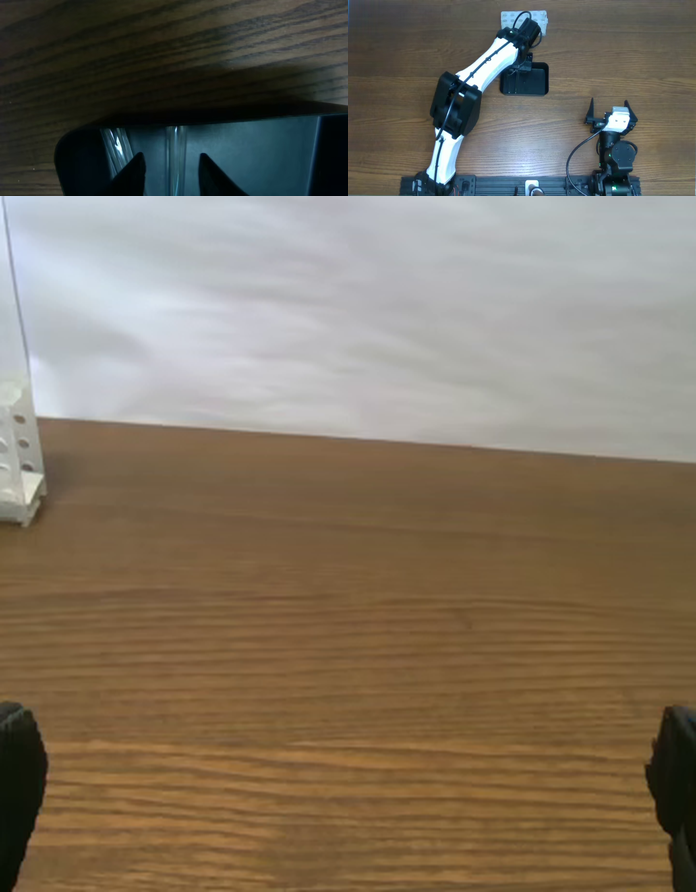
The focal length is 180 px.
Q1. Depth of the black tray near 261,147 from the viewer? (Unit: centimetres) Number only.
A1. 13.7

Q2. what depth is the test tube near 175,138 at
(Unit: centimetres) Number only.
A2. 13.7

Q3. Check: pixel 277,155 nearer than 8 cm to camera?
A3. No.

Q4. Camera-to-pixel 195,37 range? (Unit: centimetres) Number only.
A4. 11.9

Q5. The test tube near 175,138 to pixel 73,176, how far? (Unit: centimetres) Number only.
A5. 7.1

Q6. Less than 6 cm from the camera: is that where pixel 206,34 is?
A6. No.

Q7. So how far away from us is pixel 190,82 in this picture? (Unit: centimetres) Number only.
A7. 12.6

